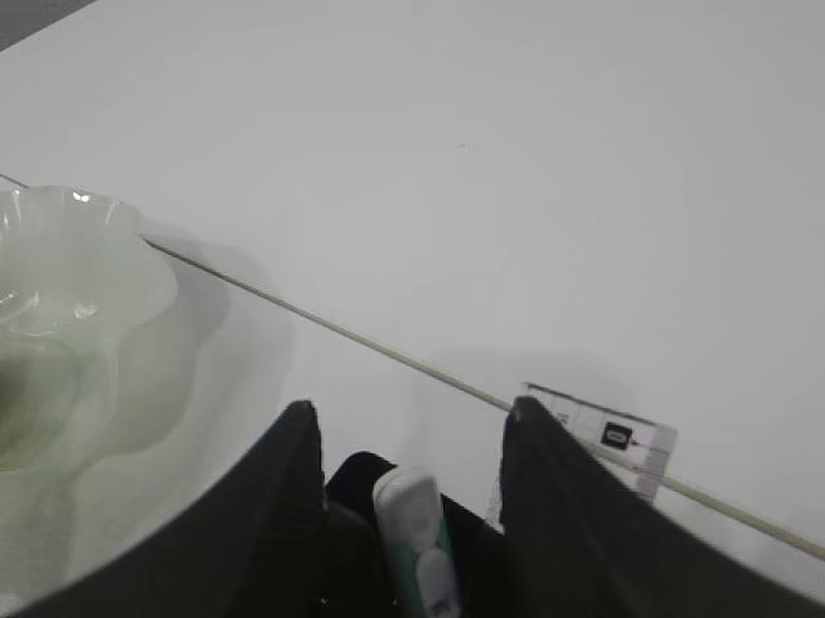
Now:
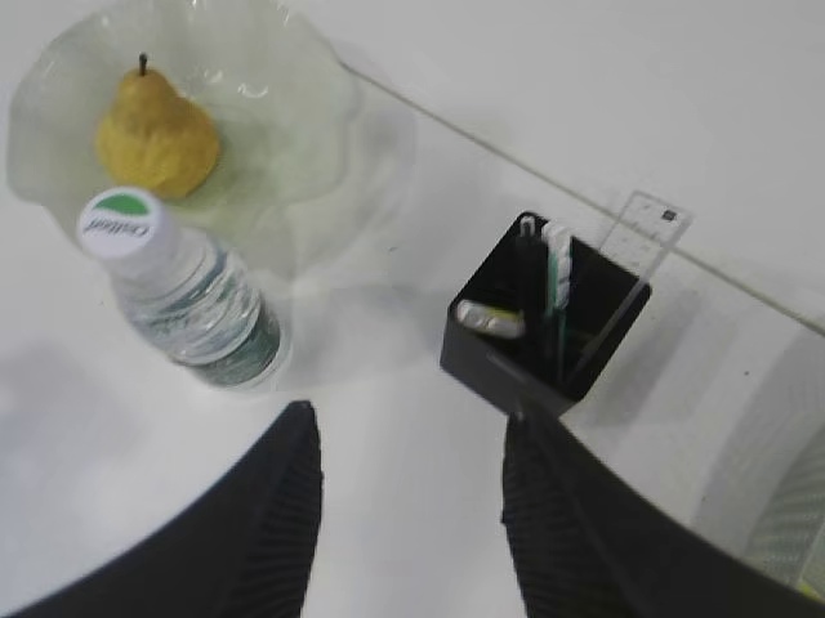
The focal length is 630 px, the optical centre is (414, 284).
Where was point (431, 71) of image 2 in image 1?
[319, 266]
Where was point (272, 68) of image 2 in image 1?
[96, 282]
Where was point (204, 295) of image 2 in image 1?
out of view
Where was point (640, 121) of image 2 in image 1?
[608, 298]
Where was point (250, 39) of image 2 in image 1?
[70, 249]
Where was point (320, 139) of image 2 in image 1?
[154, 368]
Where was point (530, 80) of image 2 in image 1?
[450, 262]
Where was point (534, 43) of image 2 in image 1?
[454, 219]
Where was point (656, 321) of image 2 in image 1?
out of view
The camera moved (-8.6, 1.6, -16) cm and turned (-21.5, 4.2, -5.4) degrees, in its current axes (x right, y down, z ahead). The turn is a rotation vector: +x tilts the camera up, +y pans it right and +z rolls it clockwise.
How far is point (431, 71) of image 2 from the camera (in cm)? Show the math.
In image 1: (319, 266)
Lens distortion: small
Corrected for the turn = (319, 266) rotated by (21.5, -4.2, 5.4) degrees = (274, 0)
Shift in x = 274 − 431 = -157 px
Pixels from centre = 274 − 414 = -140 px
Depth = (focal length × move right − pixels from centre × move ahead) ÷ shift = (630 × (-8.6) − (-140) × (-16)) ÷ (-157) = (-5418 − 2240) ÷ (-157) = -7658 ÷ (-157) = 48.8 cm
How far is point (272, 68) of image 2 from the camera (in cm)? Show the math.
In image 1: (96, 282)
Lens distortion: small
Corrected for the turn = (96, 282) rotated by (21.5, -4.2, 5.4) degrees = (18, -10)
Shift in x = 18 − 272 = -254 px
Pixels from centre = 18 − 414 = -396 px
Depth = (focal length × move right − pixels from centre × move ahead) ÷ shift = (630 × (-8.6) − (-396) × (-16)) ÷ (-254) = (-5418 − 6336) ÷ (-254) = -11754 ÷ (-254) = 46.3 cm
